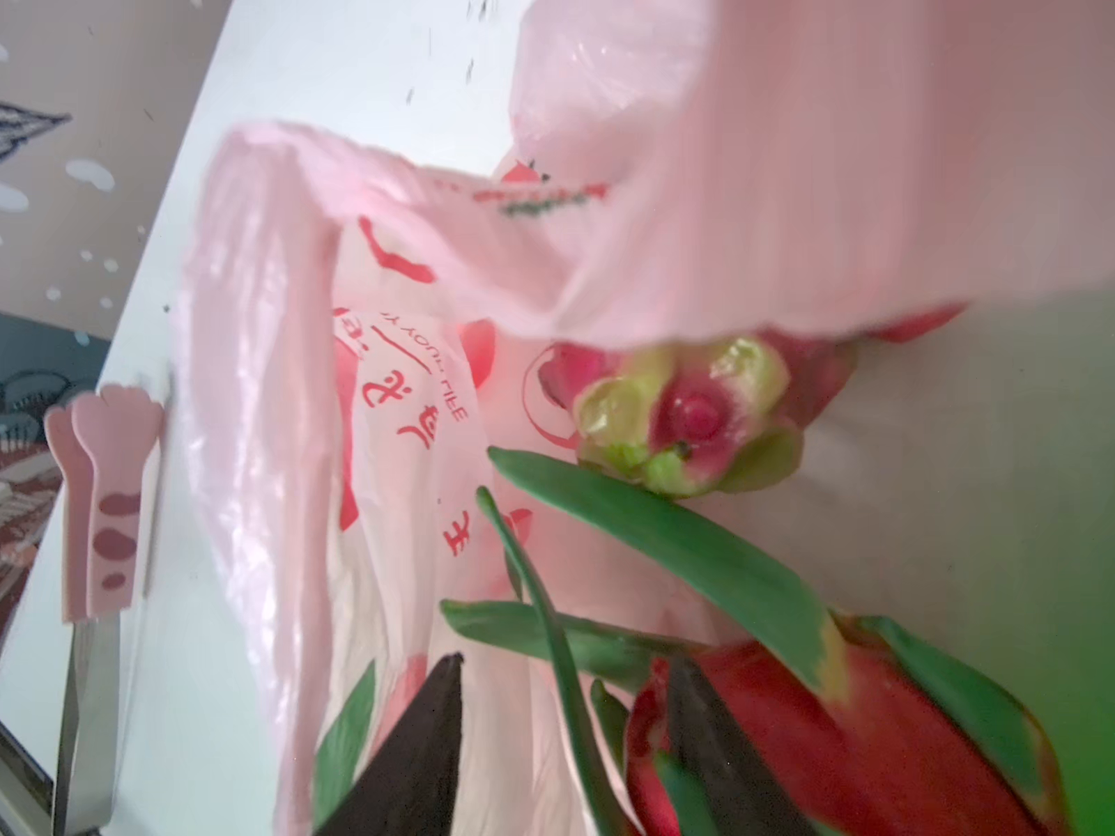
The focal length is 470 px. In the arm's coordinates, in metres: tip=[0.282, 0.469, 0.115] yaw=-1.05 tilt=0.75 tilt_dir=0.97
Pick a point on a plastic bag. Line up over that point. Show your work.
Plastic bag: at (1043, 515)
Going straight down, the gripper lands at: (657, 593)
Error right in the image ≈ 0.126 m
Error up in the image ≈ 0.028 m
Image right, in the arm's axes = (cos(yaw), sin(yaw)) = (cos(-1.05), sin(-1.05)) = (0.498, -0.867)
Image up, in the arm's axes = (-sin(yaw), cos(yaw)) = (0.867, 0.498)
Move = error right * image right + error up * image up = 0.126 * (0.498, -0.867) + 0.028 * (0.867, 0.498) = (0.087, -0.095) m
Target = tip + move = (0.282, 0.469) + (0.087, -0.095) = (0.369, 0.374) m
Length of the move = sqrt(0.087^2 + (-0.095)^2) = 0.129 m
Lined up before moving (within 0.02 m)? 0.129 >= 0.02, so no
